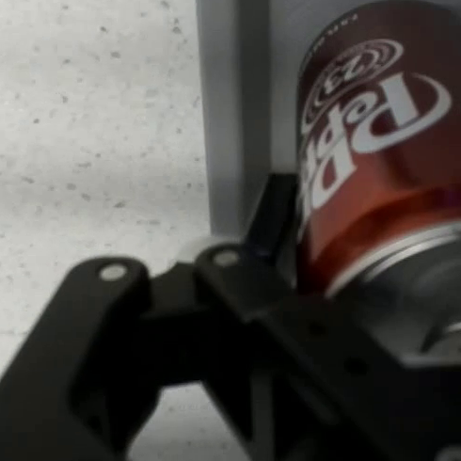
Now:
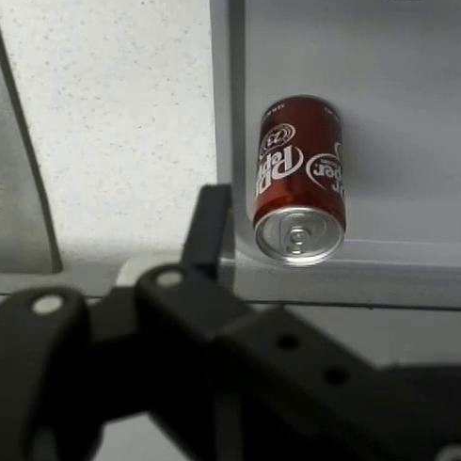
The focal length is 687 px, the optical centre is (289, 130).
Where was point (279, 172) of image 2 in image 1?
[379, 134]
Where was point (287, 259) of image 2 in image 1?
hidden
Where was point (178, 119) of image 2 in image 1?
[115, 94]
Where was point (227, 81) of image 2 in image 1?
out of view
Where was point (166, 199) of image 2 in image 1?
hidden
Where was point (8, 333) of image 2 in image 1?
on the gripper
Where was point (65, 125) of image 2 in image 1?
out of view
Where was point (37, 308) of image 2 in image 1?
on the gripper
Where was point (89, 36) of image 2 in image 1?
out of view
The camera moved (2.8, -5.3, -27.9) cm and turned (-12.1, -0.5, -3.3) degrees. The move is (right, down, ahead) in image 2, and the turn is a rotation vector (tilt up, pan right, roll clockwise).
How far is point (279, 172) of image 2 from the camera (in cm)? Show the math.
Match in image 1: (379, 134)
Lens distortion: small
Corrected for the turn = (379, 134) rotated by (12.1, 0.5, 3.3) degrees = (391, -8)
Disparity in y = -8 − 172 = -180 px
Pixels from centre = -8 − 130 = -138 px
Depth = (focal length × move down − pixels from centre × move ahead) / disparity = (687 × (-5.3) − (-138) × (-27.9)) / (-180) = (-3641.1 − 3850.2) / (-180) = -7491.3 / (-180) = 41.6 cm
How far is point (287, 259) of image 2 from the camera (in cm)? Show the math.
Match in image 1: hidden, so can't triangulate
Estimated depth ≈ 42.9 cm
